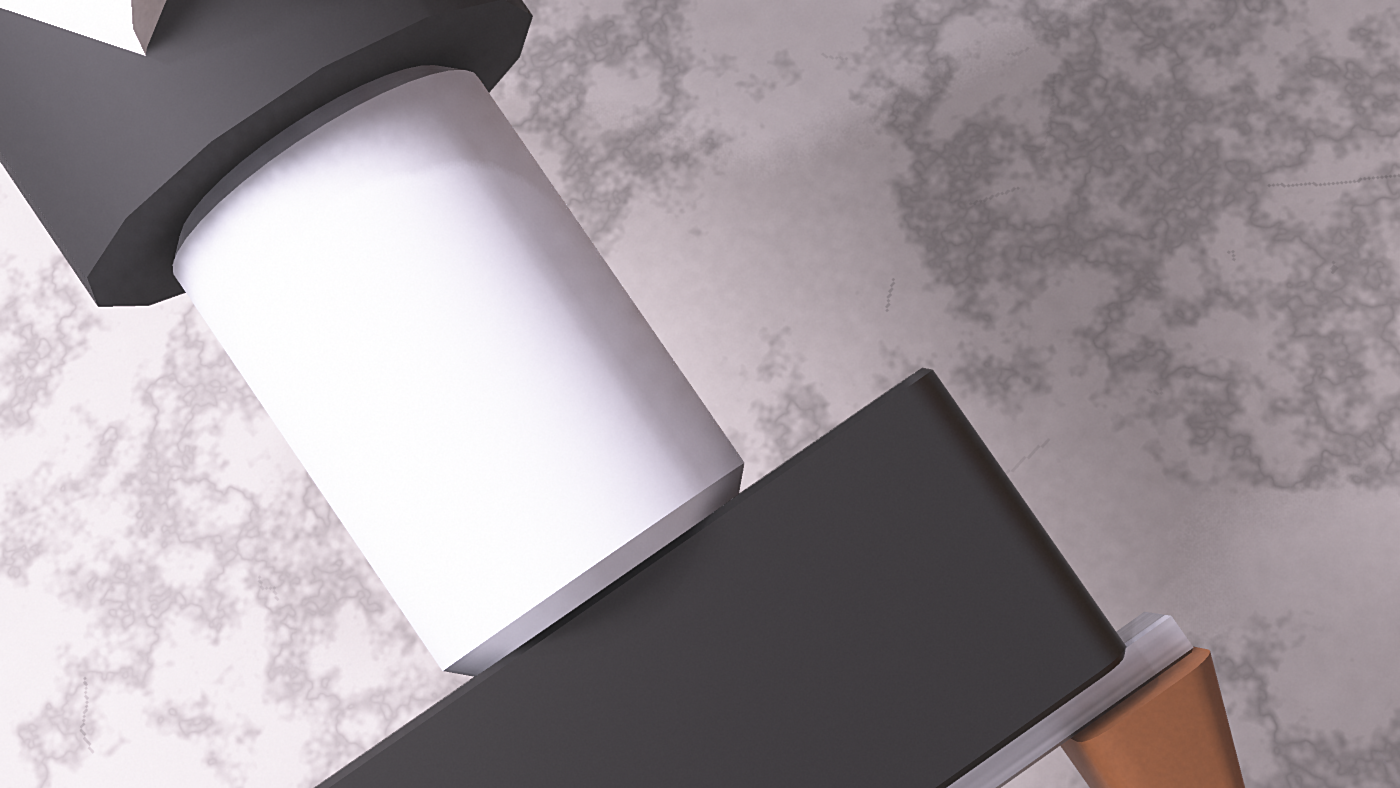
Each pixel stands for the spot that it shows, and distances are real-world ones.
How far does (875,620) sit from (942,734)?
0.016 m

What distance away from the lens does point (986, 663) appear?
24.7cm

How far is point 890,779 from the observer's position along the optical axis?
0.806 ft

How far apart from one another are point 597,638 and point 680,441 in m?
0.027

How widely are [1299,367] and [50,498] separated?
270 millimetres

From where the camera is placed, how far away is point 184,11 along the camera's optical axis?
23.4 centimetres

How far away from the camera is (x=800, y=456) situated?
0.249m

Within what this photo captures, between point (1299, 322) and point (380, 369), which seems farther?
point (1299, 322)

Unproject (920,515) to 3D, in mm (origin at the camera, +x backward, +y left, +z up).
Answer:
(-248, -28, -15)

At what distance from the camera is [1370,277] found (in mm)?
403

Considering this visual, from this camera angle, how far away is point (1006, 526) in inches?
9.78

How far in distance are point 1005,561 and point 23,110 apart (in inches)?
5.29

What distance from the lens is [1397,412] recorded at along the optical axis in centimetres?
39.4

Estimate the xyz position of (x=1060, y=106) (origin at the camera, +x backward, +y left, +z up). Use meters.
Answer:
(-0.426, -0.078, 0.062)

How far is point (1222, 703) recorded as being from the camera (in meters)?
0.252

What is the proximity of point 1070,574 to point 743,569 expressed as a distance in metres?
0.042

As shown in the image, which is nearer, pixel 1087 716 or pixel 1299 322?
pixel 1087 716

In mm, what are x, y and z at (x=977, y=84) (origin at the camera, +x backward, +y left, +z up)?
(-431, -61, 68)

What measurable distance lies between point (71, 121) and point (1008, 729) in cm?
13.7

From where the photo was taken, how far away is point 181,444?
0.436 meters
